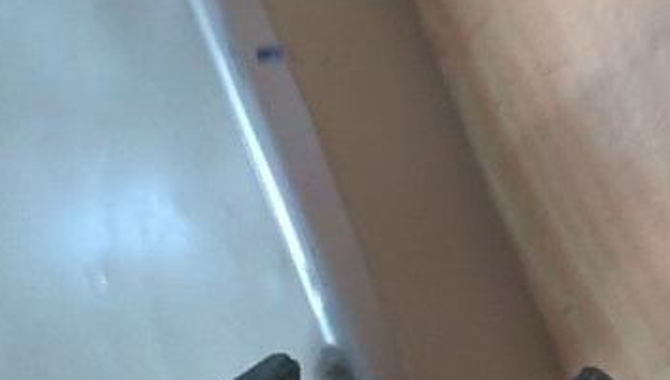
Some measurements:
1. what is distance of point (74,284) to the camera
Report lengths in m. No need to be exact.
approximately 0.21 m
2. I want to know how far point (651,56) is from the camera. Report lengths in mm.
approximately 165 mm
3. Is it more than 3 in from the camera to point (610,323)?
yes
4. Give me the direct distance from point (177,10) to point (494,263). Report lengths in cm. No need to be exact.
approximately 9 cm
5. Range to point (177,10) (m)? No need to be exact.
approximately 0.17 m
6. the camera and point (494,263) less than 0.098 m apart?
no
